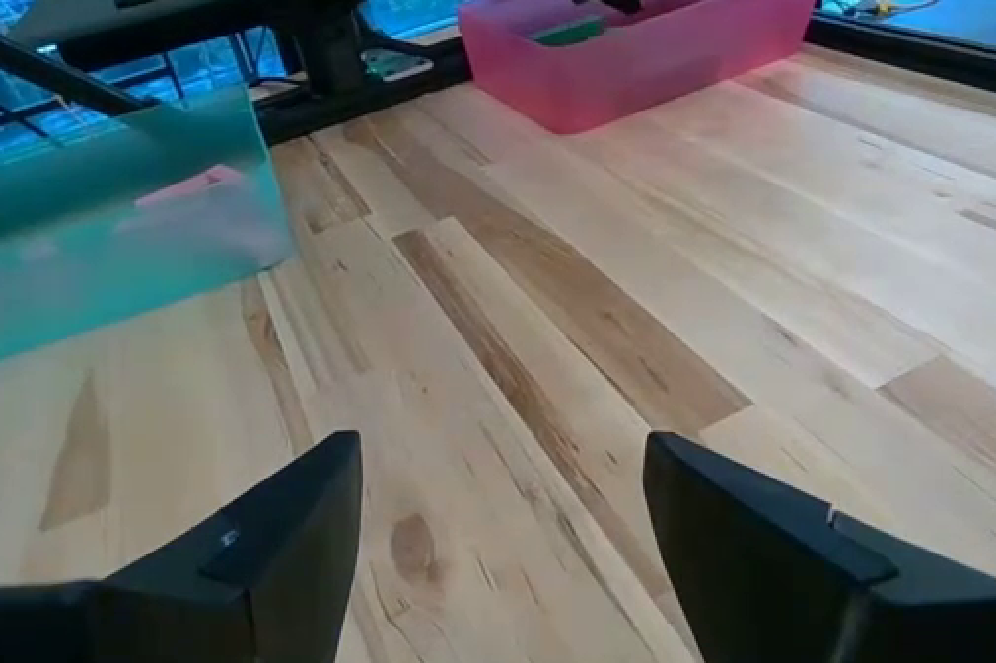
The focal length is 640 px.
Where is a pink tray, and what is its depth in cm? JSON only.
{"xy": [703, 34], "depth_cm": 47.7}
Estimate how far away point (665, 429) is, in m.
0.266
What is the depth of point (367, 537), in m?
0.251
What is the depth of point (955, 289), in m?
0.299
